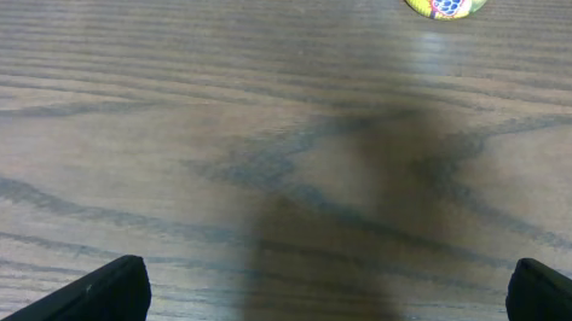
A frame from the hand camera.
How far does the point at 508,215 sit from the point at 412,108? Give it in centimetres. No need to be exact. 7 cm
How far does the point at 221,6 sit from the point at 114,29? Give it in centimetres. No need to be exact. 7 cm
How far does the point at 75,95 sit from the point at 354,108? Give it in centimetres. No need to be exact. 16 cm
I want to know how far the point at 354,108 is from the camera. Give it in centimetres. No need to be exact. 21 cm
